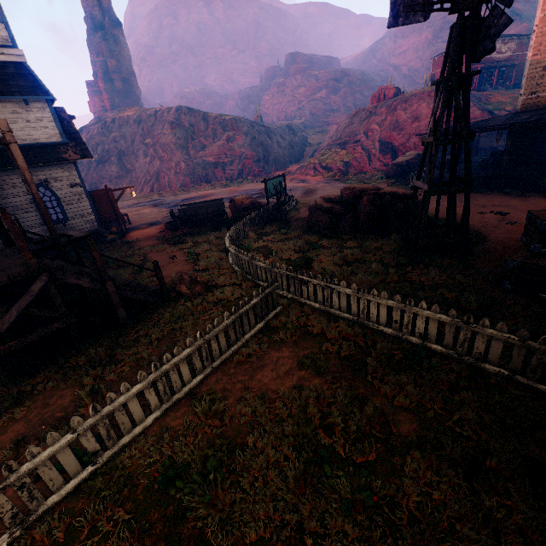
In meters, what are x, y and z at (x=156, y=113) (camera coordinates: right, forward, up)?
(-21.94, 51.44, 30.14)

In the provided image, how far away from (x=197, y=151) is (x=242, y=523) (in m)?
47.2

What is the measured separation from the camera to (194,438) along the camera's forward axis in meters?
4.46

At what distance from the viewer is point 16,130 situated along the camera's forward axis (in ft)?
45.3

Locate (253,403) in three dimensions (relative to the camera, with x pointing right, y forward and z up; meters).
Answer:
(-0.34, 4.88, -2.34)

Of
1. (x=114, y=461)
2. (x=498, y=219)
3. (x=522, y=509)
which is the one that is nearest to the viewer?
(x=522, y=509)

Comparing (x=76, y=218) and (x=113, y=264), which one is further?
(x=76, y=218)

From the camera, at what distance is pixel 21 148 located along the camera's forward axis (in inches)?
550

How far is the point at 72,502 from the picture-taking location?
3.82 metres

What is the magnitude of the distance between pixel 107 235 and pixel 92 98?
214ft

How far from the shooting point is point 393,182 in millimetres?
24031

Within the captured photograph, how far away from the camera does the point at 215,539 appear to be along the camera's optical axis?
327 cm

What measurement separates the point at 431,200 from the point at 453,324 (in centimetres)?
1448

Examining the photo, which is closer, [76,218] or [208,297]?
[208,297]

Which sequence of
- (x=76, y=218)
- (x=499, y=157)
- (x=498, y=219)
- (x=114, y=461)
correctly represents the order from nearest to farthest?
(x=114, y=461)
(x=498, y=219)
(x=76, y=218)
(x=499, y=157)

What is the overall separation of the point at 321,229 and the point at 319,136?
51.7 metres

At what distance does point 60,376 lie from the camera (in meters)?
6.23

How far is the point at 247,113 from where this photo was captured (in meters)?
73.2

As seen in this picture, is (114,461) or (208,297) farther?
(208,297)

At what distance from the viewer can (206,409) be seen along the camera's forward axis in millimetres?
4730

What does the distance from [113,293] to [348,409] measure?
6549mm

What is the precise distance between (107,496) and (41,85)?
18.9 m

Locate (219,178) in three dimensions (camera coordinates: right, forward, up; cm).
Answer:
(-820, 4197, 1449)
